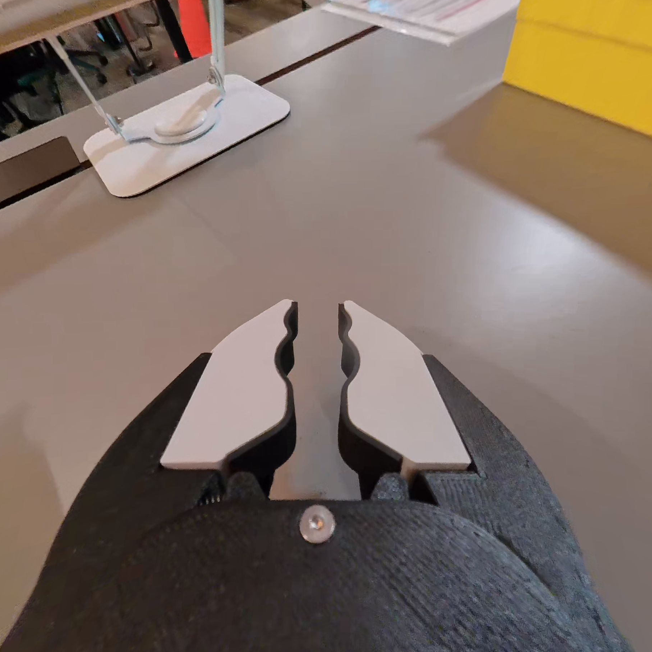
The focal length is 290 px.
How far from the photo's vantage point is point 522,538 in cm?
5.2

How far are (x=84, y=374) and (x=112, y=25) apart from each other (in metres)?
4.12

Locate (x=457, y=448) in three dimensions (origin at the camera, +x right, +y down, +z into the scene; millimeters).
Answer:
(30, 28, 67)

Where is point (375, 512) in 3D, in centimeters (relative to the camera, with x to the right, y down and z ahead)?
(0.9, 3.3, 5.2)

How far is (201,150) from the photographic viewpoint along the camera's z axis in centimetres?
31.8

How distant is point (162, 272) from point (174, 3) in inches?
171.40

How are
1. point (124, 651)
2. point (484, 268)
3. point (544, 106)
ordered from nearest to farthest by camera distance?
point (124, 651), point (484, 268), point (544, 106)

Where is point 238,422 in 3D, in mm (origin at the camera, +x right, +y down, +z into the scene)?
(-22, 24, 72)

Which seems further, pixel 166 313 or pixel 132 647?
pixel 166 313

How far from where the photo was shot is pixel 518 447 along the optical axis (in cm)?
6.7

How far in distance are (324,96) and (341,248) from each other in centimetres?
24.9

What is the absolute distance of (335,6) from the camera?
1.637 feet

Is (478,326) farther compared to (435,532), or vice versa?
(478,326)

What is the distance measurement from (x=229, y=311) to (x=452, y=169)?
0.756 feet

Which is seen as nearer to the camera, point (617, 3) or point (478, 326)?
point (478, 326)

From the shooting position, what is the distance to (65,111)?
2.19 m

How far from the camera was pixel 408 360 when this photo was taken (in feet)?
0.30

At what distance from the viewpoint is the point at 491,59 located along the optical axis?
1.141 feet

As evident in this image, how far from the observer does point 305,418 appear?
16.9cm

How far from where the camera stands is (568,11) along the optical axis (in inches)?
9.64

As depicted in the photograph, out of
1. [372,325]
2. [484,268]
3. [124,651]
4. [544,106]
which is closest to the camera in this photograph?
[124,651]

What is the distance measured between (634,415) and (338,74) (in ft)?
1.50

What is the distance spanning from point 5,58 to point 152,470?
2371 mm
